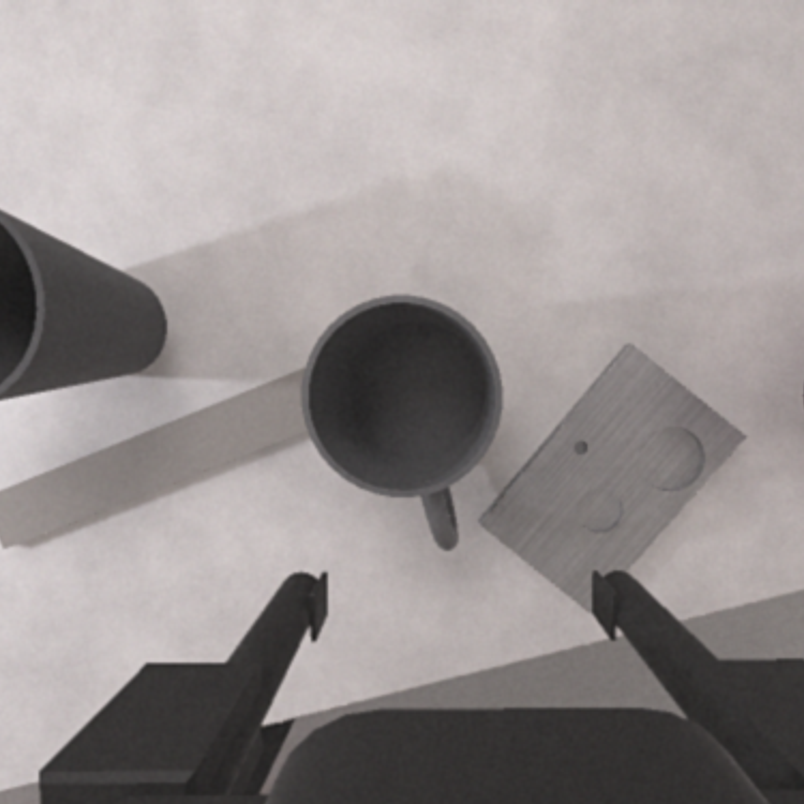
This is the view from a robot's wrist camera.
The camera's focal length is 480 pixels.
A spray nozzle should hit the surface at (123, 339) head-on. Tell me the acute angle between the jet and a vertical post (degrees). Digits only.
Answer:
82
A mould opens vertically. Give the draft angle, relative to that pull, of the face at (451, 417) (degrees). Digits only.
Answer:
90
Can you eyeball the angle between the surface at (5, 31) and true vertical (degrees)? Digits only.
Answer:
90
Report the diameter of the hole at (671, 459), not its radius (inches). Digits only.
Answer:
1.4
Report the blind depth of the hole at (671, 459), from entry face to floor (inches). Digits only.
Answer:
0.2
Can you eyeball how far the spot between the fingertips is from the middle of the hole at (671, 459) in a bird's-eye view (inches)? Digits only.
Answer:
4.6
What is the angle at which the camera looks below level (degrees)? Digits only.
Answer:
82
